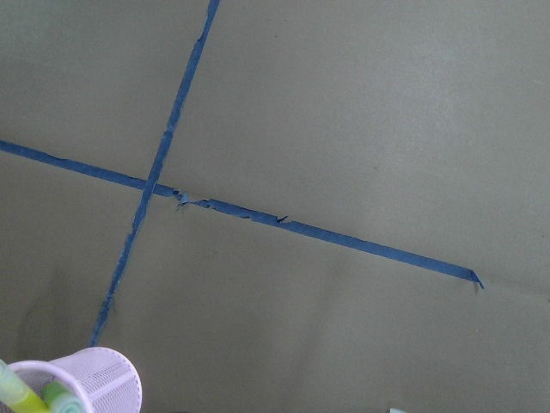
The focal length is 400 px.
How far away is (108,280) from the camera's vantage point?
36.0 cm

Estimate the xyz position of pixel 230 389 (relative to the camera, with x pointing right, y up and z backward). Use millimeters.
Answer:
(-39, -157, -338)

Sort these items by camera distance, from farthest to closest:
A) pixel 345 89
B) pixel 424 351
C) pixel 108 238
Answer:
pixel 345 89 > pixel 108 238 > pixel 424 351

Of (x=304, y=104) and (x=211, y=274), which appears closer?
(x=211, y=274)

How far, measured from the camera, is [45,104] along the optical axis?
399 millimetres

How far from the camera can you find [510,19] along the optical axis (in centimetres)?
40.6

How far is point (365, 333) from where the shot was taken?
0.345 m

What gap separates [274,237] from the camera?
0.365 meters

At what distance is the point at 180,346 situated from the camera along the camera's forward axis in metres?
0.347

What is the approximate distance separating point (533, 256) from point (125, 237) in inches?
14.60

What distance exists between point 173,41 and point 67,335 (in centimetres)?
30.0

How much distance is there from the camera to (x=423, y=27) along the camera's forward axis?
0.406m

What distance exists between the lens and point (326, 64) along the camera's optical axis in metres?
0.400

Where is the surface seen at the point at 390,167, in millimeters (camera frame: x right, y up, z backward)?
(108, 36, -376)

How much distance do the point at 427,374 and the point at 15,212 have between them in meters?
0.401

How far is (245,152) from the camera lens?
38.3 centimetres

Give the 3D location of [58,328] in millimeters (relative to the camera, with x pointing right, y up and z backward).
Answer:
(-193, -109, -352)

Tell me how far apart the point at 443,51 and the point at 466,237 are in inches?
7.44

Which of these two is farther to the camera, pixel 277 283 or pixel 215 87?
pixel 215 87

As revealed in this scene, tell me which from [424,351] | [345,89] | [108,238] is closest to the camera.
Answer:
[424,351]

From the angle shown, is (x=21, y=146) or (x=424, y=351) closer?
(x=424, y=351)

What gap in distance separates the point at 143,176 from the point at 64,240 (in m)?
0.093

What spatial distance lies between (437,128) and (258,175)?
0.179m
